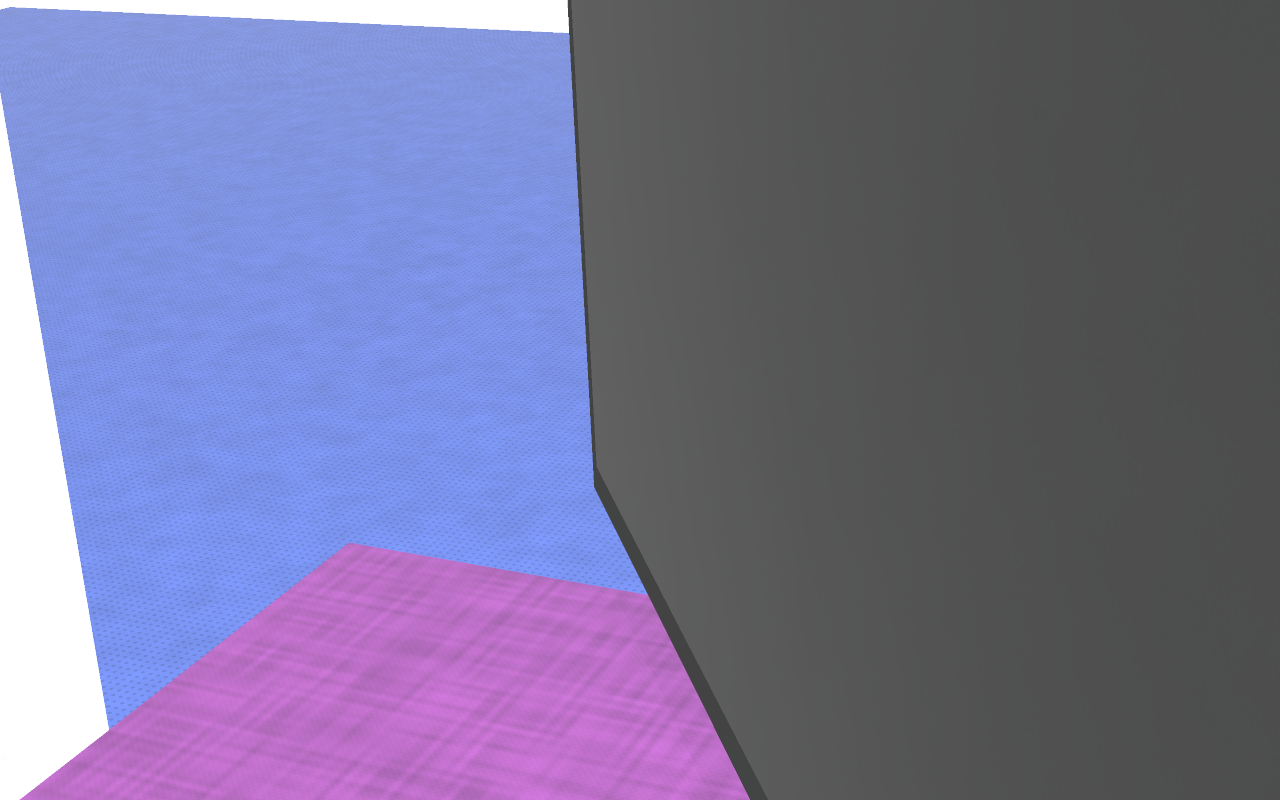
> Can you tell how far point (713, 589) is from the camera? Give it in inches. Number only.
17.3
> Tell me which of point (596, 263) and point (1050, 102) sits nearer to the lens.
point (1050, 102)
> What's the straight distance from point (1050, 102) over to point (574, 272)? Give it in inches. Number only.
119.0
